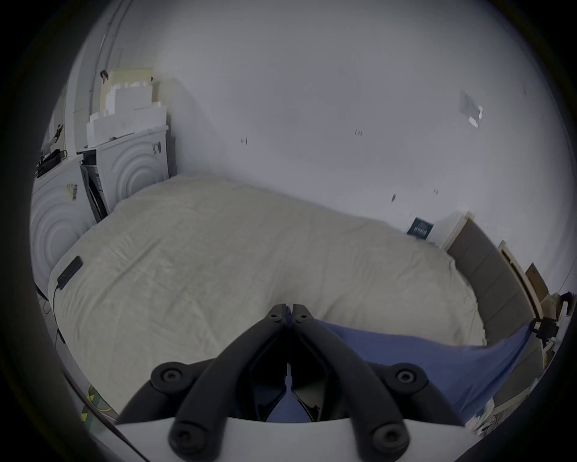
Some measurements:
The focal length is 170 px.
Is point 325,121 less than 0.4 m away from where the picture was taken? no
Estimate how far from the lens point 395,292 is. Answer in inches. 21.2
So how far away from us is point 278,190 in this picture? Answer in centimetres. 106.3
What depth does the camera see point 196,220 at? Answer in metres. 0.642
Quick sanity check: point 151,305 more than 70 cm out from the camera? no
